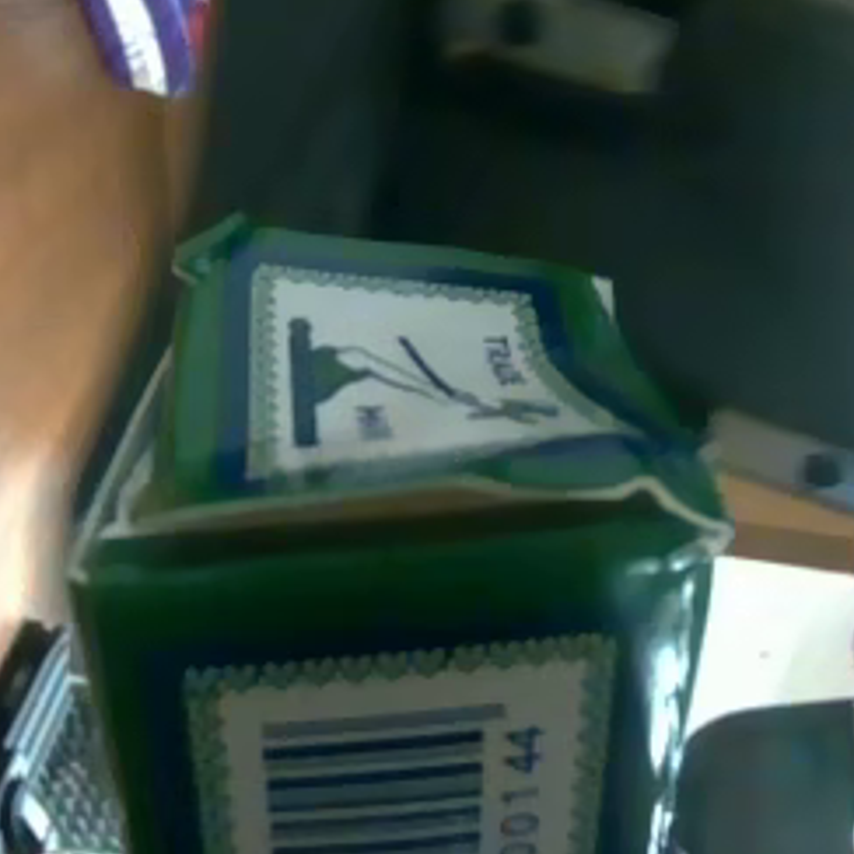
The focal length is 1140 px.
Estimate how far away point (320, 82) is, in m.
0.110
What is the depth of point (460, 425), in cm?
5.1
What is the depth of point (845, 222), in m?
0.111
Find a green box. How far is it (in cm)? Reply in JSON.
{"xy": [404, 537], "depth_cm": 4.4}
